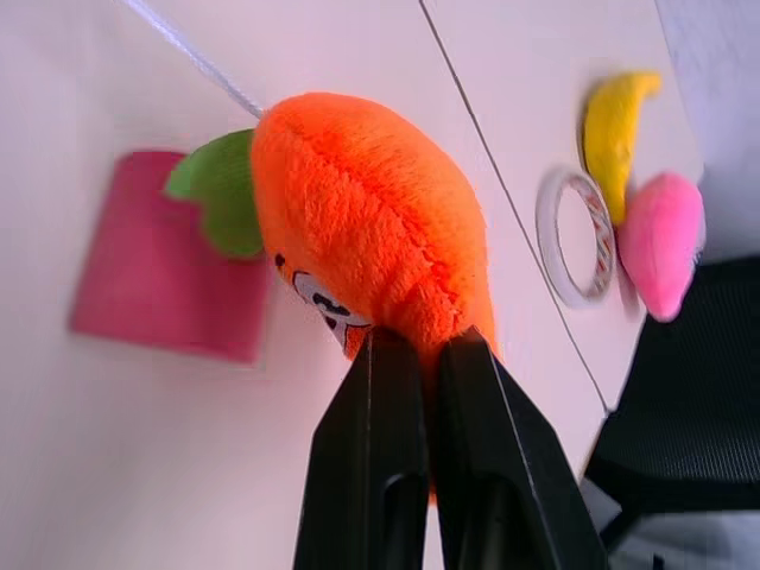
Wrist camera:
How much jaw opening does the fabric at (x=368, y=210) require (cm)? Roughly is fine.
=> approximately 5 centimetres
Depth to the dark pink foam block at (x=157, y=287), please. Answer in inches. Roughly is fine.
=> approximately 6 inches
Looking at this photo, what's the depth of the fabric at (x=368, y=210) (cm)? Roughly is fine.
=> approximately 8 centimetres
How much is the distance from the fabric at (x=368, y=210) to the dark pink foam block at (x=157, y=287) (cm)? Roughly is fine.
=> approximately 9 centimetres
